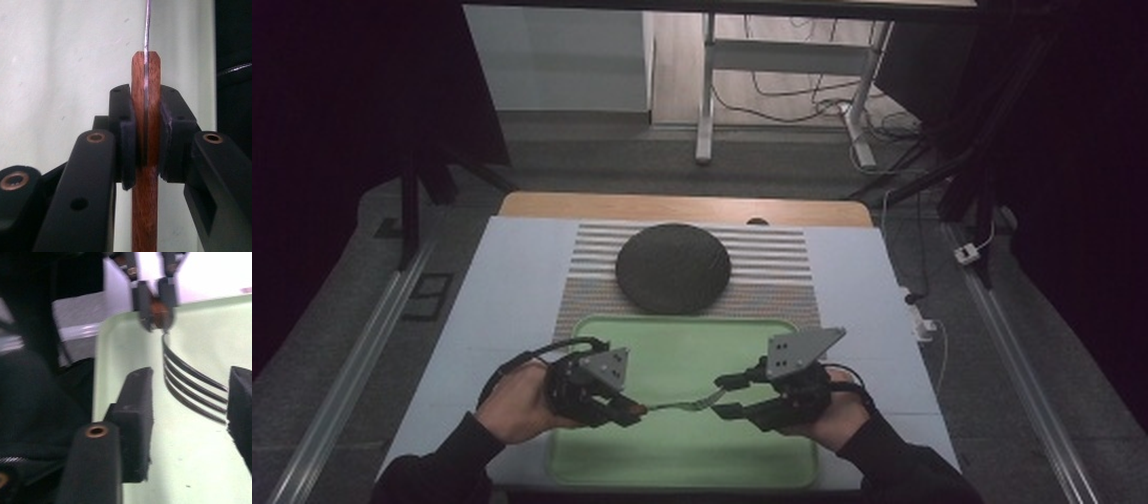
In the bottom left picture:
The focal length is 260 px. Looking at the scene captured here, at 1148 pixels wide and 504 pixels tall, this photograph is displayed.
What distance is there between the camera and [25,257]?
37.1 centimetres

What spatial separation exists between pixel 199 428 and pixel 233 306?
187mm

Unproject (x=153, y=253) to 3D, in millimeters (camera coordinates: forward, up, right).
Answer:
(458, 221, 48)

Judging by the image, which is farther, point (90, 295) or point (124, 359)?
point (90, 295)

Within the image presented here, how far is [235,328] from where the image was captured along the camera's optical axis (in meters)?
0.302

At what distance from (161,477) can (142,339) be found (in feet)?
0.555

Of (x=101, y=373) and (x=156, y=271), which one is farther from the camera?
(x=156, y=271)

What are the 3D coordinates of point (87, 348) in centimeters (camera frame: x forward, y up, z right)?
(144.6, 15.8, -20.2)

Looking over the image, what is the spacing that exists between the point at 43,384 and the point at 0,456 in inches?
3.46

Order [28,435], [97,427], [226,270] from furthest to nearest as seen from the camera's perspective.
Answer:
1. [226,270]
2. [28,435]
3. [97,427]

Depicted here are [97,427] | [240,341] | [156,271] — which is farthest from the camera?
[156,271]

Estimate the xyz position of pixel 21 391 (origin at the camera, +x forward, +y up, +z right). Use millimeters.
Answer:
(264, -13, -97)

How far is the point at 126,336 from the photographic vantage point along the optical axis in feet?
1.076

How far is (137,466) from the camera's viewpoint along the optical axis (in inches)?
3.10

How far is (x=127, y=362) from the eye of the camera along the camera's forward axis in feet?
0.985

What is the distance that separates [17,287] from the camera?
423 mm

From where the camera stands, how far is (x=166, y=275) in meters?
0.200

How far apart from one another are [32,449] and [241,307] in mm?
288

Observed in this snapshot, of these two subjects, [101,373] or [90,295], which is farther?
[90,295]

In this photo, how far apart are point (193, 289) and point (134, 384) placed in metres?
0.326

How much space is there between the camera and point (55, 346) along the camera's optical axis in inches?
20.36

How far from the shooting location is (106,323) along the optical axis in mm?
340

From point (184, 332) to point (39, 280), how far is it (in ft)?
0.830
